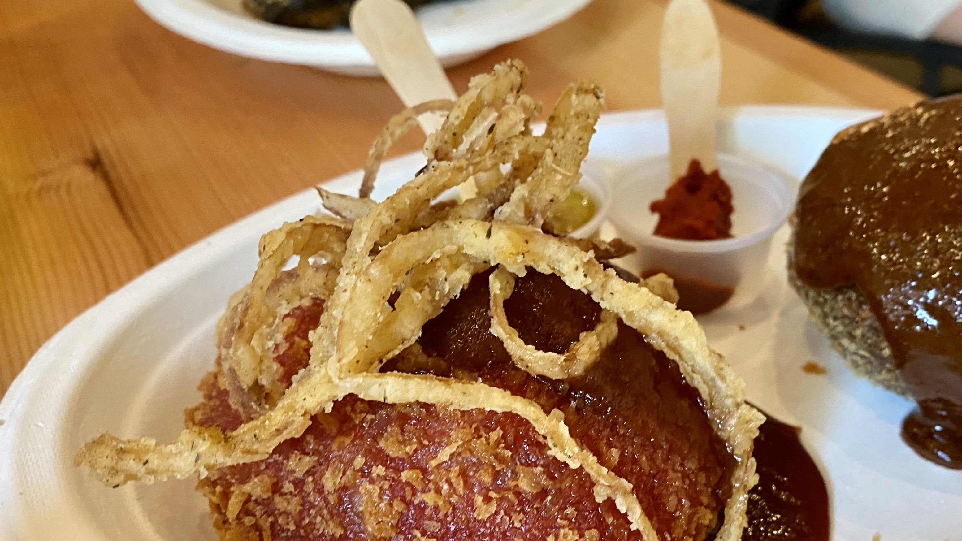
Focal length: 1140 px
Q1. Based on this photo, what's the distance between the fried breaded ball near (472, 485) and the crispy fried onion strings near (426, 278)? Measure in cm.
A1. 3.7

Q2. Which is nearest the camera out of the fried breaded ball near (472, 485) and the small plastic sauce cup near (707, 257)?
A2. fried breaded ball

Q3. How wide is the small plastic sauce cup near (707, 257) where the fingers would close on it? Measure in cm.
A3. 4.3

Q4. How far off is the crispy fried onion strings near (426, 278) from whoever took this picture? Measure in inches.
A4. 7.9

